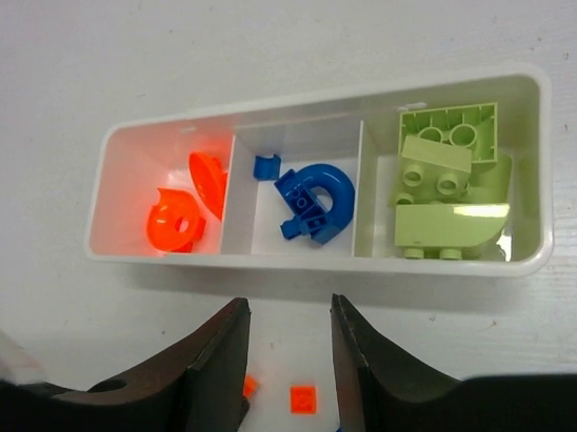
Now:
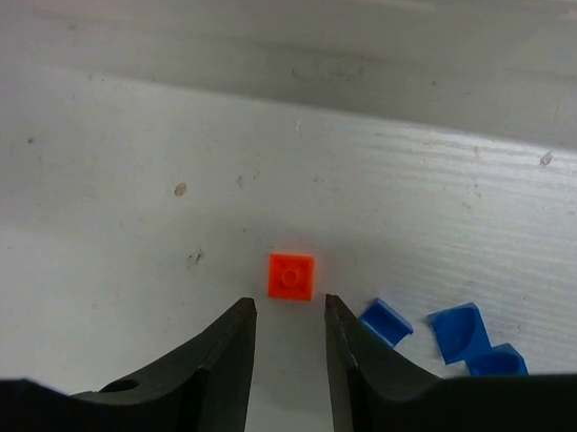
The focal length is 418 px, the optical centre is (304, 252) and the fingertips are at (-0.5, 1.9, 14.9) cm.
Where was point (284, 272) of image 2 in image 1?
[298, 397]
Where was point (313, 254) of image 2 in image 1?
[314, 385]
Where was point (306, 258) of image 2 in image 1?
[310, 387]
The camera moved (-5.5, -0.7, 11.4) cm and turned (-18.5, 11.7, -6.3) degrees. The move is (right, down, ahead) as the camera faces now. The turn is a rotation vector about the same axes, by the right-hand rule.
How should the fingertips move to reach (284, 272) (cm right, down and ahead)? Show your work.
Same point in image 1: (298, 397)
Lens distortion: small
With the camera's turn undone = (298, 397) rotated by (18.5, -11.7, 6.3) degrees = (205, 252)
Disparity in x = 205 - 284 = -79 px
Pixels from centre = 205 - 304 = -99 px
Depth = (focal length * move right - pixels from centre * move ahead) / disparity = (418 * (-5.5) - (-99) * 11.4) / (-79) = (-2299 - (-1128.6)) / (-79) = -1170.4 / (-79) = 14.8 cm
Right of the camera = (x - centre x) * depth / focal length = (284 - 304) * 14.8 / 418 = -0.7 cm
Down from the camera = (y - centre y) * depth / focal length = (272 - 252) * 14.8 / 418 = 0.7 cm
From the fingertips = (right, down, depth) - fingertips = (-0.7, 0.7, 14.8) - (-0.5, 1.9, 14.9) = (-0.2, -1.2, -0.1) cm
If I closed now, would that point be between the fingertips? maybe
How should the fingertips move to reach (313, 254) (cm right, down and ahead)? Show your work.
Same point in image 1: (314, 385)
Lens distortion: small
With the camera's turn undone = (314, 385) rotated by (18.5, -11.7, 6.3) degrees = (222, 242)
Disparity in x = 222 - 313 = -91 px
Pixels from centre = 222 - 304 = -82 px
Depth = (focal length * move right - pixels from centre * move ahead) / disparity = (418 * (-5.5) - (-82) * 11.4) / (-91) = (-2299 - (-934.8)) / (-91) = -1364.2 / (-91) = 15.0 cm
Right of the camera = (x - centre x) * depth / focal length = (313 - 304) * 15.0 / 418 = 0.3 cm
Down from the camera = (y - centre y) * depth / focal length = (254 - 252) * 15.0 / 418 = 0.1 cm
From the fingertips = (right, down, depth) - fingertips = (0.3, 0.1, 15.0) - (-0.5, 1.9, 14.9) = (0.8, -1.8, 0.1) cm
If I closed now, would that point be between the fingertips? maybe
